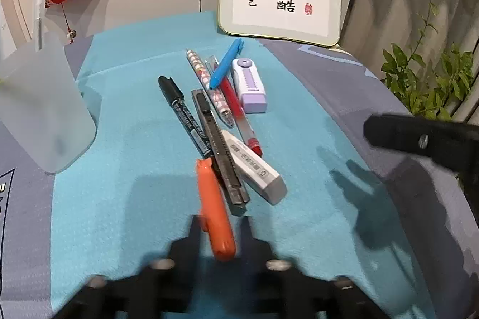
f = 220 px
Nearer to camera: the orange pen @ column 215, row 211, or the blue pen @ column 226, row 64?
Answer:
the orange pen
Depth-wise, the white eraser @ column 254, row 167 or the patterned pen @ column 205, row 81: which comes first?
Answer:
the white eraser
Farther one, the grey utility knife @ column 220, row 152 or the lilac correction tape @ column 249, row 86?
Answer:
the lilac correction tape
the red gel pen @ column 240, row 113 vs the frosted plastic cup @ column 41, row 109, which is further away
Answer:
the red gel pen
